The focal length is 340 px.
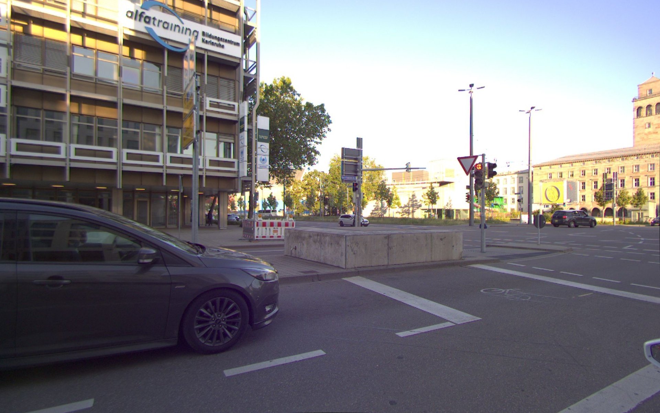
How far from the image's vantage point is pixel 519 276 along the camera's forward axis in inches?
291

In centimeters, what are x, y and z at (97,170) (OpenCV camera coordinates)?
(-1461, -230, 2104)

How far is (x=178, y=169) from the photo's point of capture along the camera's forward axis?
892 inches

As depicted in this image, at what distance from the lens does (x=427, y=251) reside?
8.94 metres

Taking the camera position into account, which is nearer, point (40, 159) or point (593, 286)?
point (593, 286)

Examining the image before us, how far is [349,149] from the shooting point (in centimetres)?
2806

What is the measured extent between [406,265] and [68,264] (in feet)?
21.4

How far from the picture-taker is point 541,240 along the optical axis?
16515mm

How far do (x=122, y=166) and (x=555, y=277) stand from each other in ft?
74.5

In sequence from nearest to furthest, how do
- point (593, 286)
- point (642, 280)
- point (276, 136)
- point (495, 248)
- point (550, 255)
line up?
point (593, 286)
point (642, 280)
point (550, 255)
point (495, 248)
point (276, 136)

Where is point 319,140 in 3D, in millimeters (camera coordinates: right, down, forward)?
(-1362, -6770, 34969)

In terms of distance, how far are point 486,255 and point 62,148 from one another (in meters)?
22.5

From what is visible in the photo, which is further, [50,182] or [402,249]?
[50,182]

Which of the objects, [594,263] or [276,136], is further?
[276,136]

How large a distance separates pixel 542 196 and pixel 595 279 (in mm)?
77195

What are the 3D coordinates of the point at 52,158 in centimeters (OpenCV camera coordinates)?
(-1576, -274, 1902)

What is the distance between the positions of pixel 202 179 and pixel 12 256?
72.6 feet

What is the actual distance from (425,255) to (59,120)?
84.8 ft

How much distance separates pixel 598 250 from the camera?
40.1 ft

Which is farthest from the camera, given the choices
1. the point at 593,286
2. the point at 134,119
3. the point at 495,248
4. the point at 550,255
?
the point at 134,119

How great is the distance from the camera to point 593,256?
34.5ft

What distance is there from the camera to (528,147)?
4405cm

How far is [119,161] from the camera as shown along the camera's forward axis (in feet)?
68.9
